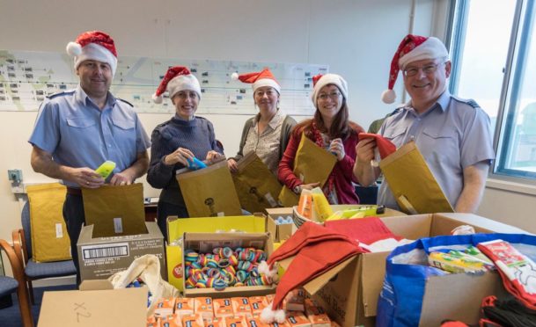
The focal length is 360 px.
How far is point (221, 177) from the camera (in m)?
1.722
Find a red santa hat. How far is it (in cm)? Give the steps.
Location: (305, 262)
Edges: (260, 314), (336, 232)
Size in the image = √((336 - 260)² + (314 - 232)²) = 112 px
Physical size ≈ 30.6 cm
Distance = focal length × physical size / size in the image = 360 × 30.6 / 112 = 98.4 cm
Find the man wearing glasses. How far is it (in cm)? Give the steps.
Location: (433, 127)
Edges: (407, 36), (458, 210)
Size in the image = √((458 - 407)² + (210 - 36)²) = 181 px
Physical size ≈ 73.3 cm
Distance = focal length × physical size / size in the image = 360 × 73.3 / 181 = 145.8 cm
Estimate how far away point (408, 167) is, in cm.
121.8
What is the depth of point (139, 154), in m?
1.927
